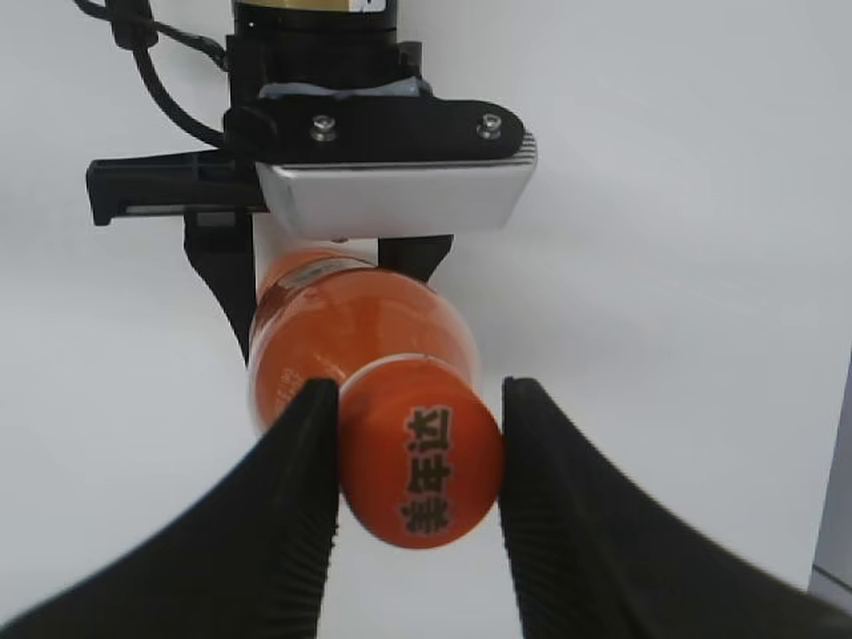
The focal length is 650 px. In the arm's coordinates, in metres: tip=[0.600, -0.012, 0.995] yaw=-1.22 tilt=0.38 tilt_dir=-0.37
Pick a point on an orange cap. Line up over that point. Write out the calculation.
Orange cap: pixel (424, 454)
Going straight down, the gripper lands at: (422, 432)
Gap right in the picture ≈ -0.004 m
Gap up in the picture ≈ 0.001 m
Picture right, in the arm's axes = (cos(yaw), sin(yaw)) = (cos(-1.22), sin(-1.22)) = (0.344, -0.939)
Picture up, in the arm's axes = (-sin(yaw), cos(yaw)) = (0.939, 0.344)
Move = gap right × picture right + gap up × picture up = -0.004 × (0.344, -0.939) + 0.001 × (0.939, 0.344) = (0.000, 0.004) m
Target = tip + move = (0.600, -0.012) + (0.000, 0.004) = (0.600, -0.008) m
Distance to move = √(0.000² + 0.004²) = 0.004 m
Already lined up (within 0.02 m)? 0.004 < 0.02, so yes
